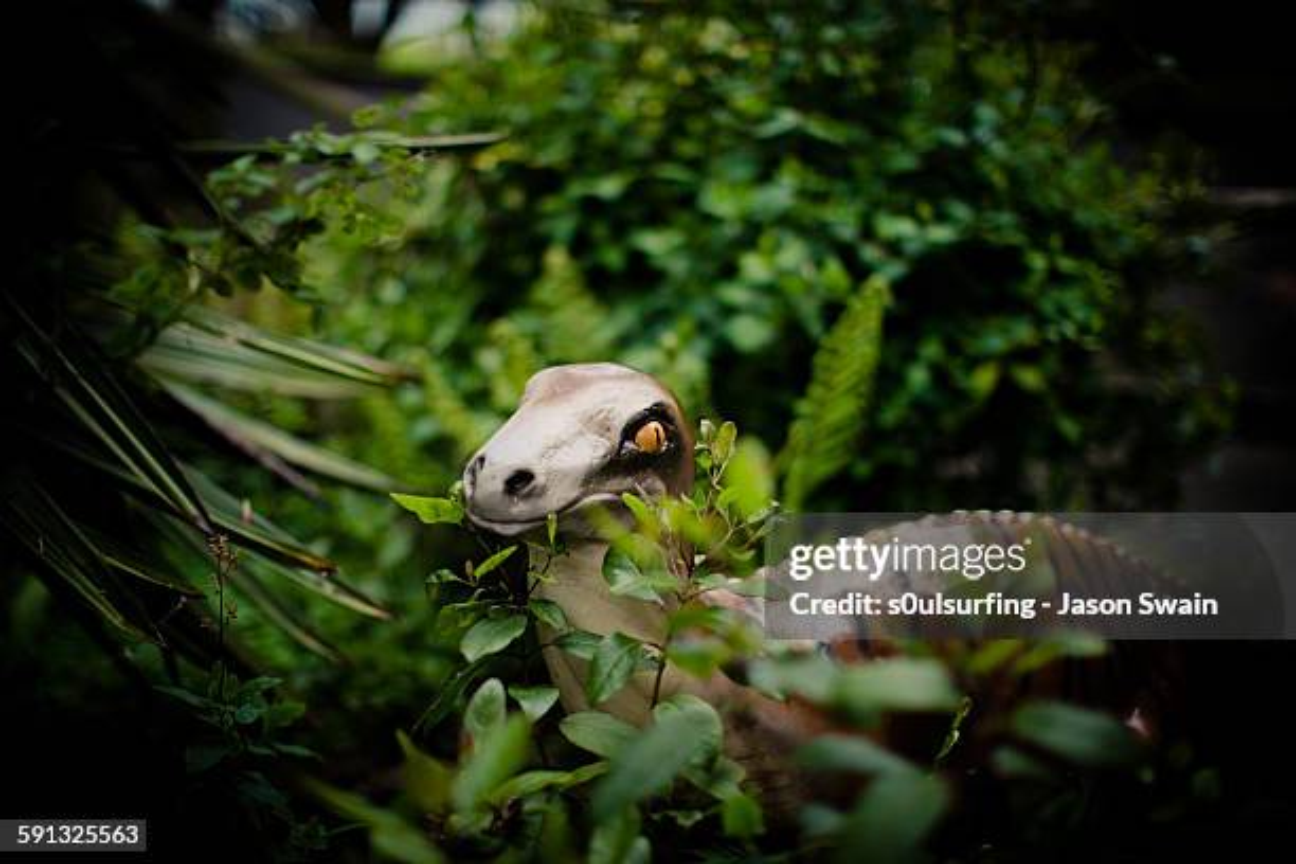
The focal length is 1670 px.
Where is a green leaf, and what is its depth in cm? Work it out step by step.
Location: (835, 397)
Endpoints: (795, 509), (879, 278)
Apparent span = √((879 - 795)² + (509 - 278)²) = 246 px
Real span ≈ 30.5 cm
Distance from the camera = focal length × real span / apparent span = 1670 × 30.5 / 246 = 207.1 cm
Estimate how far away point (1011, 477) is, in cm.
247.5
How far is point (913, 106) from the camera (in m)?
2.395
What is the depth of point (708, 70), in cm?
244.8
